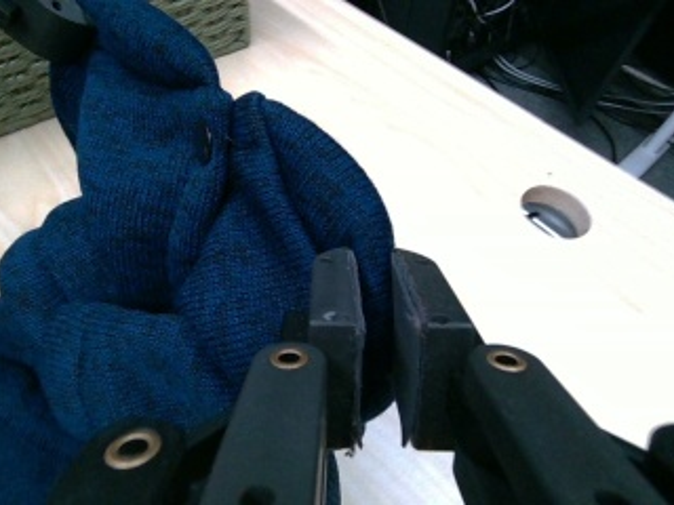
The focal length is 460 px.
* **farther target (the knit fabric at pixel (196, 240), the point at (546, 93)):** point at (546, 93)
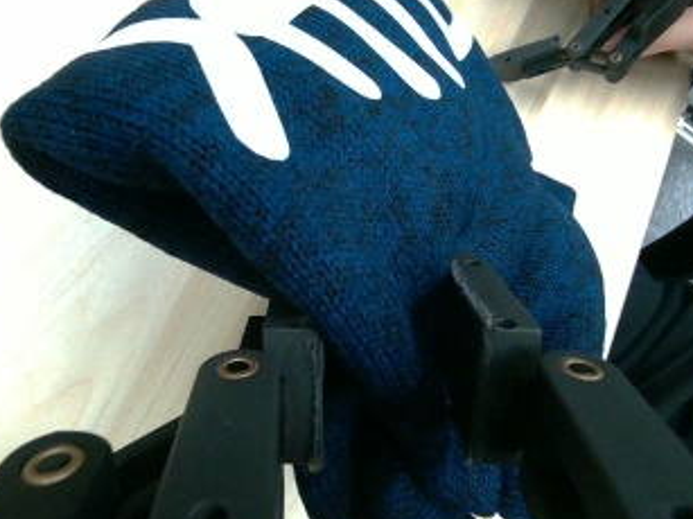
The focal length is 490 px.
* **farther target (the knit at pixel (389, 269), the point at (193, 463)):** knit at pixel (389, 269)
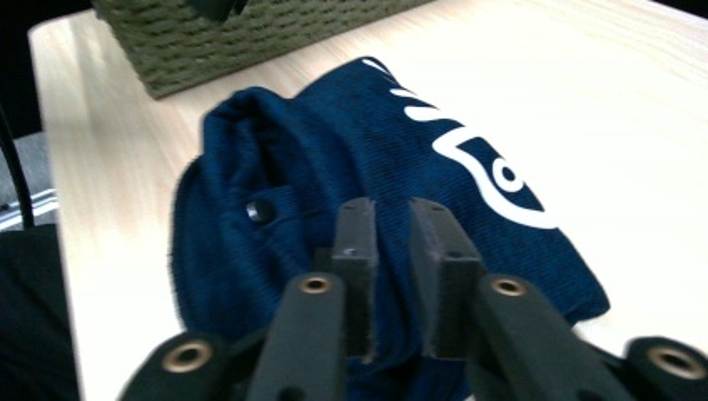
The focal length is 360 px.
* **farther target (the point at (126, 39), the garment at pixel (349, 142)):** point at (126, 39)
